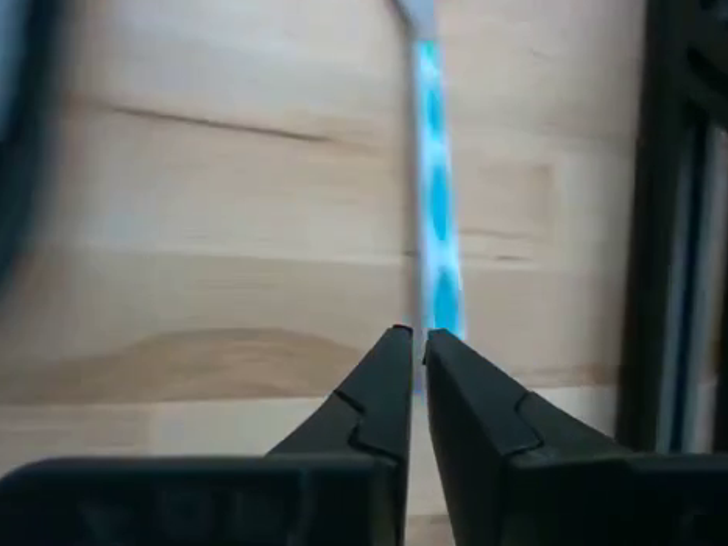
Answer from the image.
How much distance lies between the blue-handled utensil seen at (x=434, y=225) and pixel (x=527, y=362), point to point (inches)? Digits only. -> 2.6
depth of the blue-handled utensil seen at (x=434, y=225)
I need it in inches. Digits only. -> 7.0
Distance of pixel (x=398, y=412) from the lens (inches)? Digits only. -> 2.8
how far away is pixel (x=8, y=58) from the camera in this shot
I need it in inches. Digits only. -> 5.4
Tell me which of pixel (x=694, y=13) and pixel (x=181, y=138) is more distant from the lens. -> pixel (x=694, y=13)
distance camera pixel (x=579, y=304)
I need it in inches. Digits only. -> 7.8
